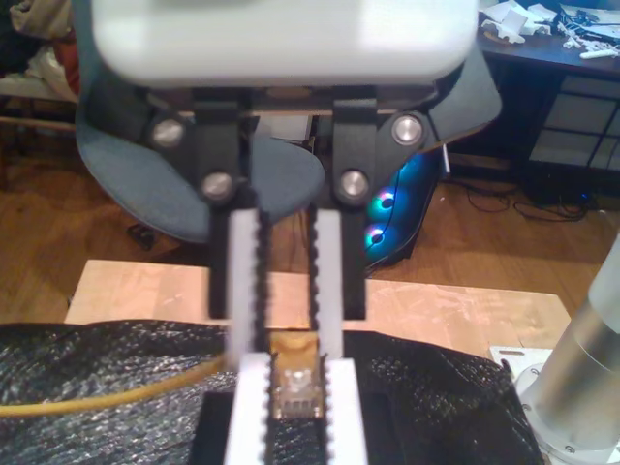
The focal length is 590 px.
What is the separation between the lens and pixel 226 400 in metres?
0.48

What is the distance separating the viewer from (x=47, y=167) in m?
2.31

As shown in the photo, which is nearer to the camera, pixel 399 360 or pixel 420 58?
pixel 420 58

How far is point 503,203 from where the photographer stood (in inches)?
104.23

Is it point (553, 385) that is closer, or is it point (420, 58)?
point (420, 58)

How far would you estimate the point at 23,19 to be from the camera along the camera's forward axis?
1.76 meters

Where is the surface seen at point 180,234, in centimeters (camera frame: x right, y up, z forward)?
(-29.7, 0.4, 134.6)

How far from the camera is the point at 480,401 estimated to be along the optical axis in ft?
1.76

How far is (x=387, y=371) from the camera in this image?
548mm

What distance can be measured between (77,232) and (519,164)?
2012 mm

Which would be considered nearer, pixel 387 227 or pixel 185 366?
pixel 185 366

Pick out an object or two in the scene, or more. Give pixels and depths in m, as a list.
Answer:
- dark shelf (572, 127): 2.734 m
- blue office chair (146, 174): 1.454 m

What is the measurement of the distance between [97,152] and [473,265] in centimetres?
142.3

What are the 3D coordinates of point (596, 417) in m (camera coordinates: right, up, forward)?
(0.259, -0.164, 0.542)

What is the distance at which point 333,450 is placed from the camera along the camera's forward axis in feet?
0.34

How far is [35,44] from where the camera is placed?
1.89 m

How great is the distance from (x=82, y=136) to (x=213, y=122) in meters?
1.51

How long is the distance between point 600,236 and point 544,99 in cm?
65.2
